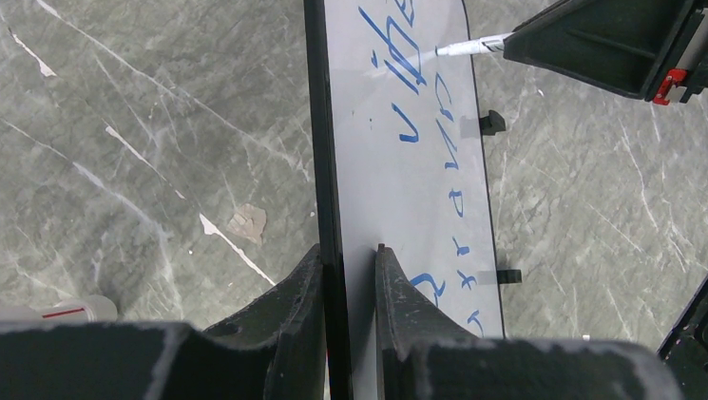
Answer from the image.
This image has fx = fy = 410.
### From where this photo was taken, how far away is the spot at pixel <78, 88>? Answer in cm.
36.9

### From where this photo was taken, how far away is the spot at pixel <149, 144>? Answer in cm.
37.1

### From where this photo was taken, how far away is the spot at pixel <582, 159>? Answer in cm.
43.5

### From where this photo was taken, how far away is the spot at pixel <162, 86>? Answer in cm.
38.0

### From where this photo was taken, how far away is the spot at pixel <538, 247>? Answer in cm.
41.3

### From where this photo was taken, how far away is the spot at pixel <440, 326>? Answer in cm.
7.8

